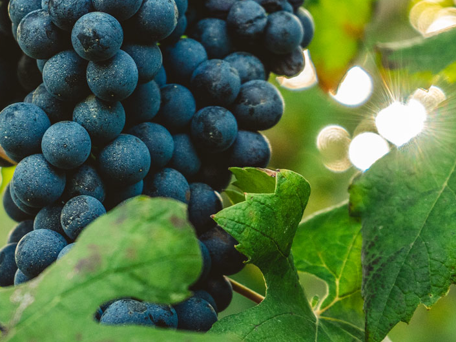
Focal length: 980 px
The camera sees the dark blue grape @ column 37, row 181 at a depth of 10.7 inches.
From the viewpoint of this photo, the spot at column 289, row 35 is 12.8 inches away.
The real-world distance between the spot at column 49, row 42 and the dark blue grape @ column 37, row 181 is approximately 1.5 inches.
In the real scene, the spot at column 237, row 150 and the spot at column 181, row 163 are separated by 0.8 inches, point to point.
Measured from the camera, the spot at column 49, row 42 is 11.0 inches away.
